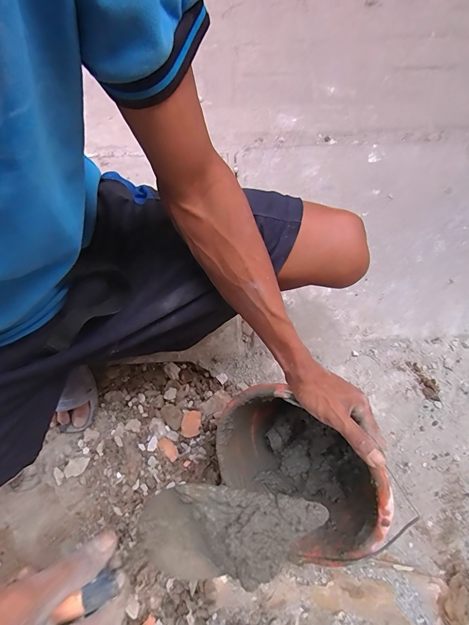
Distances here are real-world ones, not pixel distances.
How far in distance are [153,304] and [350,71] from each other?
3.516 feet

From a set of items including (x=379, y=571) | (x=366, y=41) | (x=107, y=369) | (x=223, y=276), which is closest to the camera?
(x=223, y=276)

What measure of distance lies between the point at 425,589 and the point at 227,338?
0.50m

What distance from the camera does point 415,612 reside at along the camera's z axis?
481 mm

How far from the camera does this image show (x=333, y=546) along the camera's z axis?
0.44 meters

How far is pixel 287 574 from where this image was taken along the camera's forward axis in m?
0.52

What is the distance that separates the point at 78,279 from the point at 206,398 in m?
0.36

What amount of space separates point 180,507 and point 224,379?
0.37 m

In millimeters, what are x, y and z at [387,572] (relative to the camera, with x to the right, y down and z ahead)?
(234, 397, 498)

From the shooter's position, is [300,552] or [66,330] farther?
[300,552]

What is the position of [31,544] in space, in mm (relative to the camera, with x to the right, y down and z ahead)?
(-345, 395, 556)

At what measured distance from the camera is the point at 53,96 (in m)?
0.20

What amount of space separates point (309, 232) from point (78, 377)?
1.646 ft

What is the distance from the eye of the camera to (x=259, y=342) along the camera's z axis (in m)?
0.68

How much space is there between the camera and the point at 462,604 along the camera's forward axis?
48.1cm

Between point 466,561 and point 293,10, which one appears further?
point 293,10

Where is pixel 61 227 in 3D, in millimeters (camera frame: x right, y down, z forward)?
(-138, -67, 260)

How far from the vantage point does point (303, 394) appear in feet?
1.29

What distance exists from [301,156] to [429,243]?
14.87 inches

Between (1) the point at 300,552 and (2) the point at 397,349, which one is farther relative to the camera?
(2) the point at 397,349

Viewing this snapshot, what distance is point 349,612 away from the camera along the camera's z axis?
1.606 feet

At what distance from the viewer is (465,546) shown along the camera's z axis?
0.53m

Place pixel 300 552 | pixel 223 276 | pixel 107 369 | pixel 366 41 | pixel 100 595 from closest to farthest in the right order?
pixel 100 595
pixel 223 276
pixel 300 552
pixel 107 369
pixel 366 41
